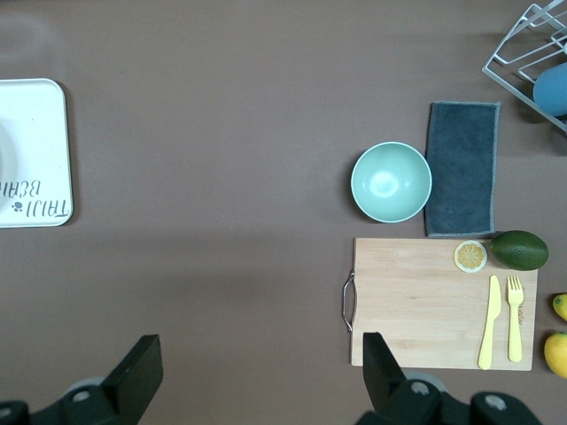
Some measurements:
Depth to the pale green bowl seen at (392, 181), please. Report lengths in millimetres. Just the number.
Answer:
598
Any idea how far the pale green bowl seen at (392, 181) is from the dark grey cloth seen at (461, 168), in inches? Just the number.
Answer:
5.0
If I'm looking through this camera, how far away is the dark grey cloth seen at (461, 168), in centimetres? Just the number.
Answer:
60.4
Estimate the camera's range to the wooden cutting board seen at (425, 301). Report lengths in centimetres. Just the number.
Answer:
61.4
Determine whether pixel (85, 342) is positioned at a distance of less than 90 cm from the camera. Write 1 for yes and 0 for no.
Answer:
1
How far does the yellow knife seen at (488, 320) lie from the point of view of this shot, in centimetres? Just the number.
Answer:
61.2
